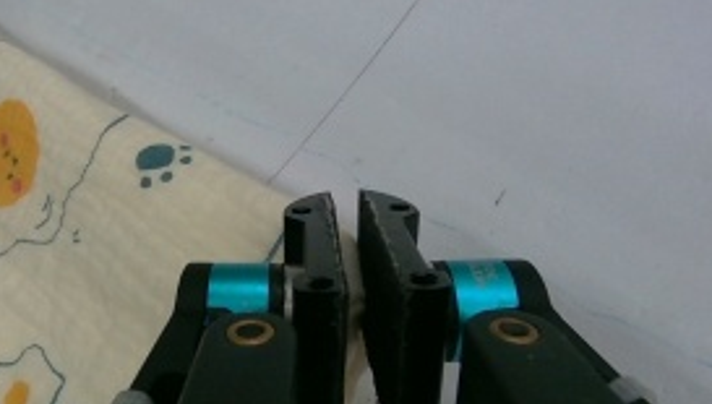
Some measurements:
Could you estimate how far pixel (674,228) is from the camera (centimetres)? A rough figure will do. 13 centimeters
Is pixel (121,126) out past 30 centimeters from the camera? nope
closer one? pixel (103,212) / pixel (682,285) pixel (682,285)
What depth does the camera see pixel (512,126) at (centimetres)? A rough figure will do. 15 centimeters
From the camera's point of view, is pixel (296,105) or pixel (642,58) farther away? pixel (296,105)
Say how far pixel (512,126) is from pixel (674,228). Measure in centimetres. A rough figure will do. 4 centimeters
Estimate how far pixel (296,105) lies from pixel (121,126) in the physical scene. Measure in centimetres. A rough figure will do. 6 centimeters
